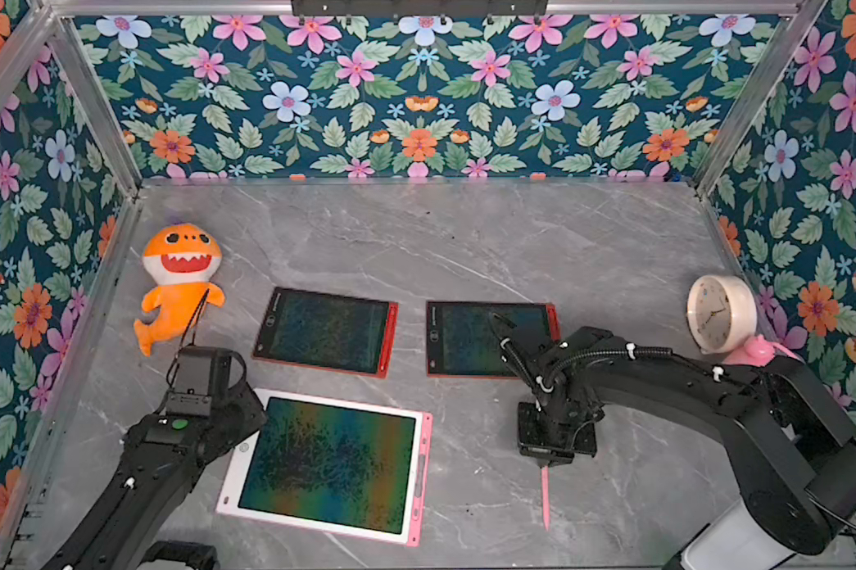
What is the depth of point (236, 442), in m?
0.782
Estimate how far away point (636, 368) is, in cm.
60.6
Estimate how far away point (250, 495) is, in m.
0.843
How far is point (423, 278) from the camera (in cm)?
108.8
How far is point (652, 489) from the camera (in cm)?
85.4
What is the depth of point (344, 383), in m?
0.954
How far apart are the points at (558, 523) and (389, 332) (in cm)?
37.6
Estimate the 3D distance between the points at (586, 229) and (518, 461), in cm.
48.2
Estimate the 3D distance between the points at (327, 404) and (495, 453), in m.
0.265
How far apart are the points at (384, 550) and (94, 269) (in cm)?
74.3
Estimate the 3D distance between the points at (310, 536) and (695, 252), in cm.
83.5
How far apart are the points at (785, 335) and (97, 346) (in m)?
1.175
